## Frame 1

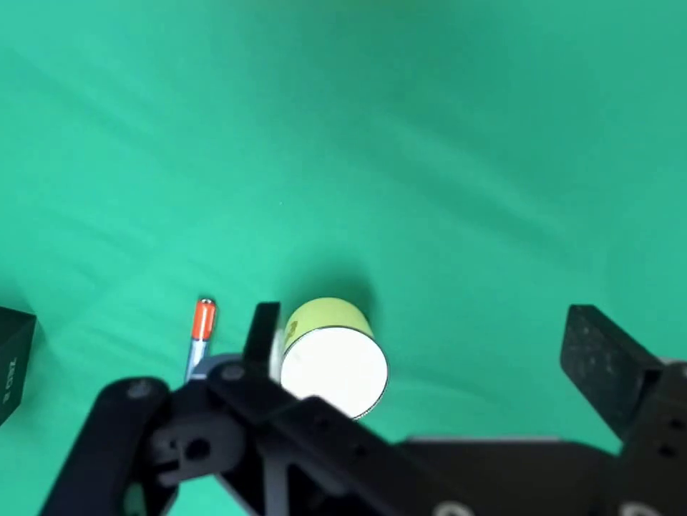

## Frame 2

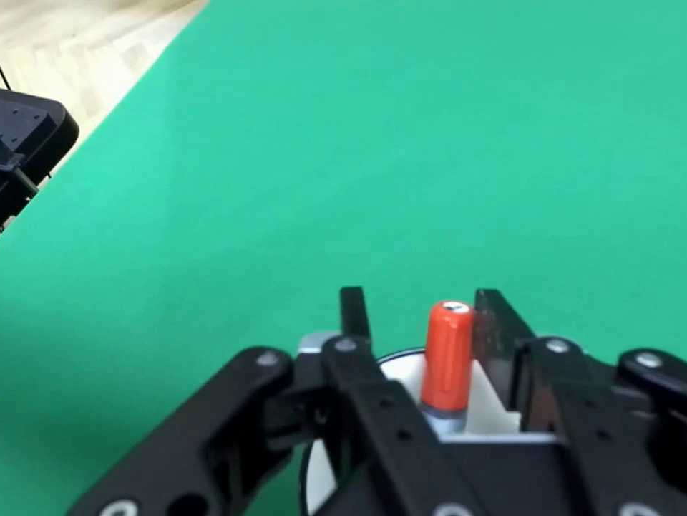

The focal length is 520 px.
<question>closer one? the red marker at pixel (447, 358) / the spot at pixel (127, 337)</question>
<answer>The red marker at pixel (447, 358)</answer>
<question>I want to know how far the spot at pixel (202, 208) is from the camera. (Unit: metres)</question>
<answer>Approx. 0.370 meters</answer>
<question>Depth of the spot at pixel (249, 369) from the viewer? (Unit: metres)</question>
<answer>Approx. 0.113 meters</answer>
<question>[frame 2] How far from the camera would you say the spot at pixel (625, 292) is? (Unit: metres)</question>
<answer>Approx. 0.286 meters</answer>
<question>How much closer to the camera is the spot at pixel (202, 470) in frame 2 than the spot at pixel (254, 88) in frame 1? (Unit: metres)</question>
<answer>0.368 meters</answer>
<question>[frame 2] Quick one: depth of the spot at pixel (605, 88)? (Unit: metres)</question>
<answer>Approx. 0.367 meters</answer>
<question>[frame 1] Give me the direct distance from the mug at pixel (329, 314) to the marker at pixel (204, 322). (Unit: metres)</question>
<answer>Approx. 0.125 meters</answer>
